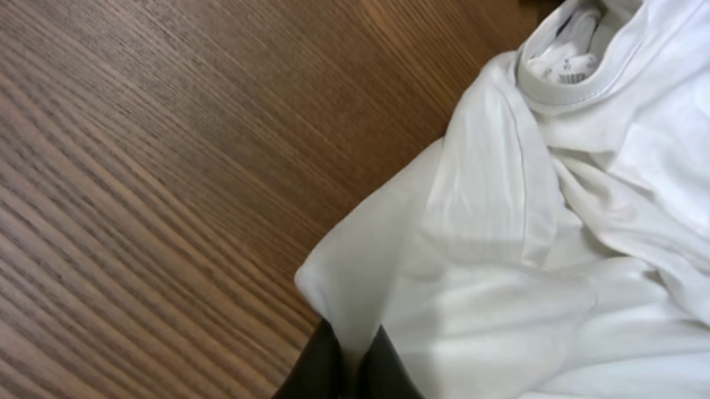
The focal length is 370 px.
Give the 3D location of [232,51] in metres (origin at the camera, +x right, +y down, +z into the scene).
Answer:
(-0.055, -0.067, 0.165)

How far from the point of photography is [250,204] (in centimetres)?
17.0

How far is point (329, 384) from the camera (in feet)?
0.201

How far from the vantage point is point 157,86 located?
0.512 feet

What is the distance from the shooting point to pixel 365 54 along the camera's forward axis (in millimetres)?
184

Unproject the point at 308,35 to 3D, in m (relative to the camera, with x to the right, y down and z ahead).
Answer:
(-0.022, -0.078, 0.175)

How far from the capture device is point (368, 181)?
18.7 cm

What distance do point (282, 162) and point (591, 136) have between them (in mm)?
167

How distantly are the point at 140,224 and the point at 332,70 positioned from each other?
0.112 meters

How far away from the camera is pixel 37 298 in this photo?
14.7 centimetres

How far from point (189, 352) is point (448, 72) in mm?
190

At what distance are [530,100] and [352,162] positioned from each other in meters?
0.101

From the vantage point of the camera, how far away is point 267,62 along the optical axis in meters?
0.169

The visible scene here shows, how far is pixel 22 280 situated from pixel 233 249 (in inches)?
3.21

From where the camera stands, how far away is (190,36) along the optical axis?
15.9 centimetres

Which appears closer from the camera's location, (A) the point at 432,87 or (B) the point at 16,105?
(B) the point at 16,105

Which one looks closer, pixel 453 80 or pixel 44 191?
pixel 44 191

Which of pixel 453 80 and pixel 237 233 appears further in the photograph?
pixel 453 80

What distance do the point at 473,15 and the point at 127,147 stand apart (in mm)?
186

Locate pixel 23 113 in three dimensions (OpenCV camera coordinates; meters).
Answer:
(-0.130, -0.034, 0.142)

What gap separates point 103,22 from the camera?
149 mm
